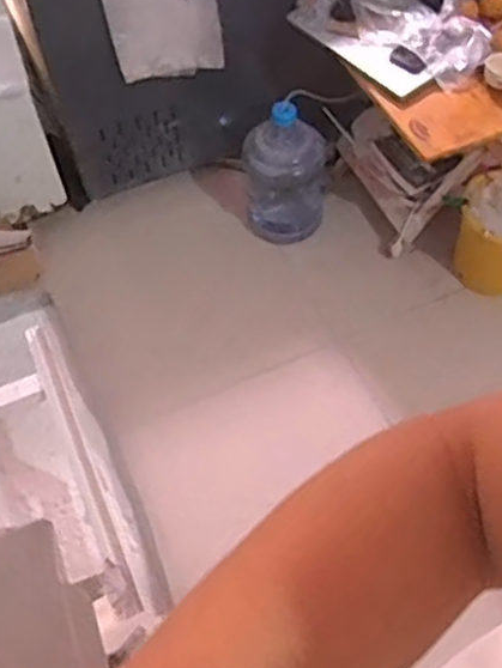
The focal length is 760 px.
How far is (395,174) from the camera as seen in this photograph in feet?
6.880

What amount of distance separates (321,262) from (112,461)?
85.8cm

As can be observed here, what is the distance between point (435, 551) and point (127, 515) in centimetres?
144.2

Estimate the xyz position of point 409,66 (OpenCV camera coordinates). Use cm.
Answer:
(36.4, -61.5, 172.5)

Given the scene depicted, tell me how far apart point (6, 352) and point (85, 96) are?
674 mm

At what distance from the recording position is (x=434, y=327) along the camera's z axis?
6.922 ft

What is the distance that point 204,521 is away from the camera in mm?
1624

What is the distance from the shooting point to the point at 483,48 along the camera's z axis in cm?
175.1

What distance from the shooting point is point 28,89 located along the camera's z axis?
5.832ft

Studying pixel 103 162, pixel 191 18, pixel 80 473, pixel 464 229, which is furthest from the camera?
pixel 103 162

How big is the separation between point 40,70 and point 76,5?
7.02 inches

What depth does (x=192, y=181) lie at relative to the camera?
2.309 m

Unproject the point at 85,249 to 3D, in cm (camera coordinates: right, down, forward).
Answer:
(-46.8, -24.0, 220.2)

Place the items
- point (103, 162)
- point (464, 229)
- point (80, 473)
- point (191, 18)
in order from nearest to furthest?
point (80, 473) < point (191, 18) < point (464, 229) < point (103, 162)

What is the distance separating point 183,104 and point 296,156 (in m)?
0.365

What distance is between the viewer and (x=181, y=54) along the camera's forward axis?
1814 mm

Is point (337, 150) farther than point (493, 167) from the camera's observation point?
Yes

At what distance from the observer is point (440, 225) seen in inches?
79.15

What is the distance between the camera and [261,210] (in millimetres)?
2105

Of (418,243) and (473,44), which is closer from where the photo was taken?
(473,44)

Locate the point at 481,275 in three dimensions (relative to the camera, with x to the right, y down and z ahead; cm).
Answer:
(61.7, -15.6, 200.1)

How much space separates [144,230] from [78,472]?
3.356ft

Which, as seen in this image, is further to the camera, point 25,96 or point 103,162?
point 103,162
